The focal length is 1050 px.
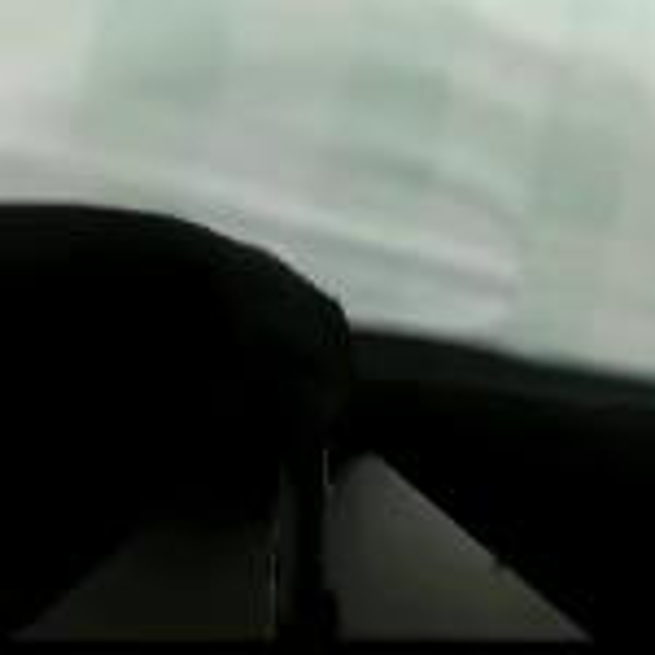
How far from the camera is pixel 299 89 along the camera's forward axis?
331 millimetres

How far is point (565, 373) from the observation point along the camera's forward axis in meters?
0.378

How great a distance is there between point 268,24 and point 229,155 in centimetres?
4.4

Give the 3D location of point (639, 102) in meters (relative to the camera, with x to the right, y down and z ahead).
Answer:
(0.118, -0.085, 0.394)

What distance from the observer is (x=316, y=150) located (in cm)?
33.4

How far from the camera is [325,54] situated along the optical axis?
335 mm

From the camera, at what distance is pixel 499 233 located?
1.200 ft

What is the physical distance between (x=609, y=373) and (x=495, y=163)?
89 mm

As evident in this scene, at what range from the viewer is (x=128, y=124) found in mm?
307

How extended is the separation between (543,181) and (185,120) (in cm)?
13.4

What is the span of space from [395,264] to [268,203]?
0.161ft

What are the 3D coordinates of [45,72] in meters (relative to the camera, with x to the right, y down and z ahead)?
(-0.080, -0.073, 0.296)

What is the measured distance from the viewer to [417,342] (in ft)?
1.149

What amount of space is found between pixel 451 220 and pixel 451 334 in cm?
3.9

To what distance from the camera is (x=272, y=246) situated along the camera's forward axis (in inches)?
12.89

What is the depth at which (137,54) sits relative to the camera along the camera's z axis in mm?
308

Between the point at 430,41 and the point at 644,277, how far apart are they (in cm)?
12.2

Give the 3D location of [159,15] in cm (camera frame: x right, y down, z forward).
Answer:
(-5.0, -9.4, 31.1)
